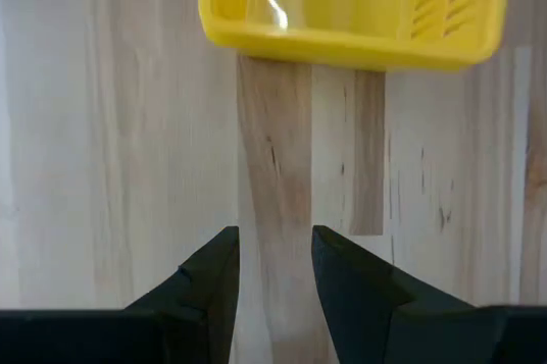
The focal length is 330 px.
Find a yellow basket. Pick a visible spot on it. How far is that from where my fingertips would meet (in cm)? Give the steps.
Where the fingertips would meet: pixel (279, 243), depth ≈ 11.0 cm
Yellow basket: pixel (349, 23), depth ≈ 18.8 cm
Forward = object depth - fingertip depth = 18.8 - 11.0 = 7.8 cm
Right of the fingertips ≈ 4.7 cm
Down from the fingertips ≈ -11.2 cm
Straight-line distance = √(forward² + right² + down²) = √(7.8² + 4.7² + (-11.2)²) = 14.4 cm
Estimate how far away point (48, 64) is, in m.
0.188
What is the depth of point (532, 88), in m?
0.197
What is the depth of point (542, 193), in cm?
20.2
